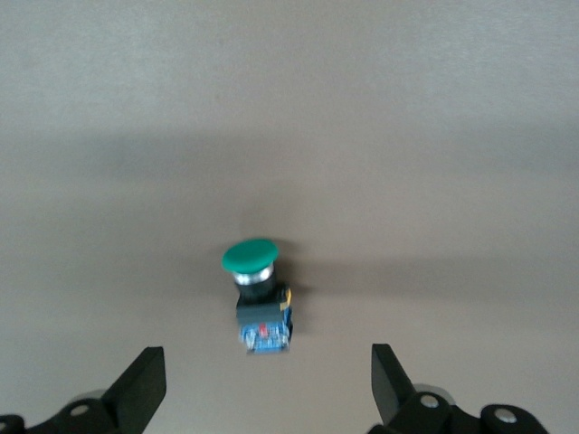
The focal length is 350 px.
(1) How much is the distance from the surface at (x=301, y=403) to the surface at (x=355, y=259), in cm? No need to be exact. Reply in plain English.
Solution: The vector from the surface at (x=301, y=403) to the surface at (x=355, y=259) has a length of 14 cm.
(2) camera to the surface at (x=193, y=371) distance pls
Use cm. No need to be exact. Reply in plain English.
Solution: The z-distance from the camera to the surface at (x=193, y=371) is 30 cm.
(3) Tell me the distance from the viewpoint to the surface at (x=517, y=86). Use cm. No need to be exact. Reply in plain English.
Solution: Along the camera's viewing axis, the surface at (x=517, y=86) is 20 cm out.
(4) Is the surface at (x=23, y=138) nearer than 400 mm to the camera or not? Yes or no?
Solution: Yes
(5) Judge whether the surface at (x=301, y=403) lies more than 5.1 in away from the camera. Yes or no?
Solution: Yes
